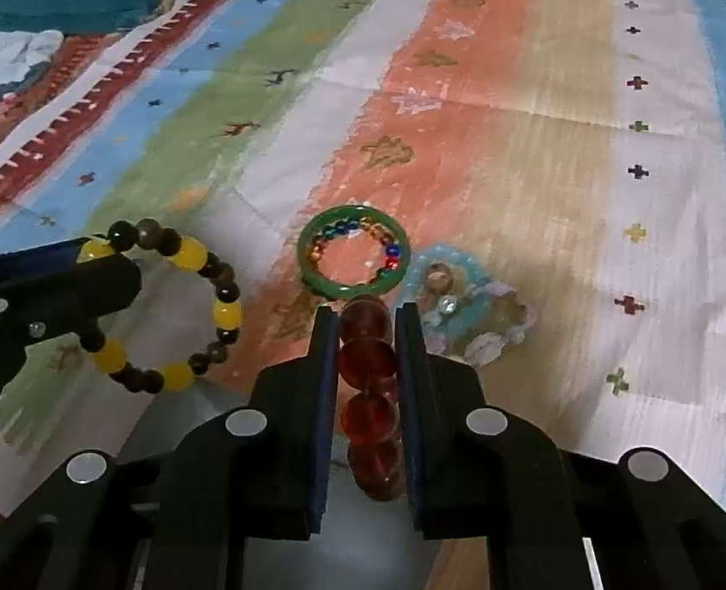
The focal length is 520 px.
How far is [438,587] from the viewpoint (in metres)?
0.220

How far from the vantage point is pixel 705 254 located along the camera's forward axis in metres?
0.291

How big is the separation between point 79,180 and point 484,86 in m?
0.388

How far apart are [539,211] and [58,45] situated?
2.327 feet

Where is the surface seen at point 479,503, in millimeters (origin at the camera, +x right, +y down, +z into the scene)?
(17, 32, 72)

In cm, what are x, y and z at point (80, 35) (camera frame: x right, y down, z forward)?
(-42.9, -36.5, 62.1)

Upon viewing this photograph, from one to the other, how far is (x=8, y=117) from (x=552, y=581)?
2.307 ft

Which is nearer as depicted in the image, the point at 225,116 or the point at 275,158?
the point at 275,158

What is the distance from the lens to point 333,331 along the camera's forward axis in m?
0.119

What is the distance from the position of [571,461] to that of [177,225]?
0.359 meters

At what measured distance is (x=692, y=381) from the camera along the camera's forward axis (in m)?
0.247

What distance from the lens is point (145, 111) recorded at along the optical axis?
0.482 metres

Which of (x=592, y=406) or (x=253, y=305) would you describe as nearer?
(x=592, y=406)

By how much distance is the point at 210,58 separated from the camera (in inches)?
20.57

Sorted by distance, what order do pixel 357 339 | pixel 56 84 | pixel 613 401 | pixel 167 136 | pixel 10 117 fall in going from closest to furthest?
pixel 357 339, pixel 613 401, pixel 167 136, pixel 10 117, pixel 56 84

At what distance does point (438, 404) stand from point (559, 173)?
12.29 inches

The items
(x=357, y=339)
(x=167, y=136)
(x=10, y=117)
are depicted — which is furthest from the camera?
(x=10, y=117)

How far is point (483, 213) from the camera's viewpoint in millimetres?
345

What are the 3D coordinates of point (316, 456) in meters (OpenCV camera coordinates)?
(-0.007, 0.026, 0.080)

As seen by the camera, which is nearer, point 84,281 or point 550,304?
point 84,281

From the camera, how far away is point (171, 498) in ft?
0.221

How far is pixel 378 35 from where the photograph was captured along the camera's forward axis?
0.492 metres

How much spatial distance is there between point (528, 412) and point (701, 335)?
116 millimetres
